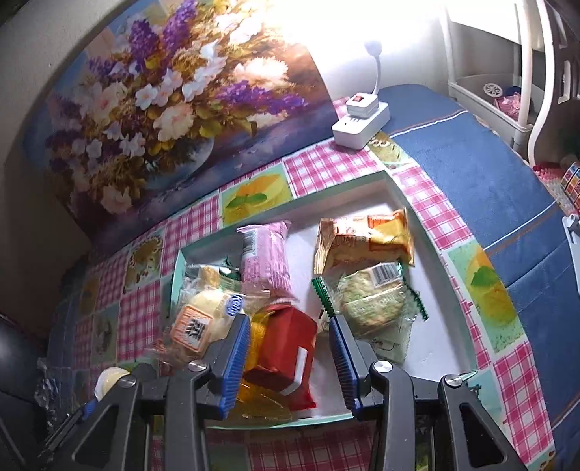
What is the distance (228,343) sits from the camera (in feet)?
0.293

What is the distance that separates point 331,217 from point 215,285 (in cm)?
15.6

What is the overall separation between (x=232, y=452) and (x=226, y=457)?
0.44 inches

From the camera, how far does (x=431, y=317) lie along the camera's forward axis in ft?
0.593

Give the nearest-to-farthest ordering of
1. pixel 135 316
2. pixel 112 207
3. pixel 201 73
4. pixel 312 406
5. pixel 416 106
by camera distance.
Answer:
pixel 312 406 < pixel 201 73 < pixel 135 316 < pixel 416 106 < pixel 112 207

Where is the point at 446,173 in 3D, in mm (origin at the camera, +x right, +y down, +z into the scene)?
(201, -85, 259)

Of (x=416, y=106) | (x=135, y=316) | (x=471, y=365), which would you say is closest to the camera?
(x=471, y=365)

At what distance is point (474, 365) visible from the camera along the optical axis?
126mm

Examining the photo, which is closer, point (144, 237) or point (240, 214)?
point (240, 214)

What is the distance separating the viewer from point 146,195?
1.310 feet

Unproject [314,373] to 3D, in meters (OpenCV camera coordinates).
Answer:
(0.023, 0.124, 0.191)

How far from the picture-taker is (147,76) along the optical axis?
27.4cm

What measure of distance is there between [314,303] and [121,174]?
41.0cm

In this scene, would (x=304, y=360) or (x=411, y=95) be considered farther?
(x=411, y=95)

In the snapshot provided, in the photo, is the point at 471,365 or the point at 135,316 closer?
the point at 471,365

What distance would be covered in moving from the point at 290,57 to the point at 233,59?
84 mm

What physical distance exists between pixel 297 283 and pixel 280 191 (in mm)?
149

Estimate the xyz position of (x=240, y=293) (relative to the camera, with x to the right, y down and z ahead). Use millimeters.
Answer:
(-40, 47, 191)

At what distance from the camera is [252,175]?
15.67 inches

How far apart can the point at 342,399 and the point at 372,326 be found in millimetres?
75

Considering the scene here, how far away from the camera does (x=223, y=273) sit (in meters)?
0.222

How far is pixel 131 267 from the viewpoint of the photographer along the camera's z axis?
0.399m

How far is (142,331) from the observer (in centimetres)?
30.1
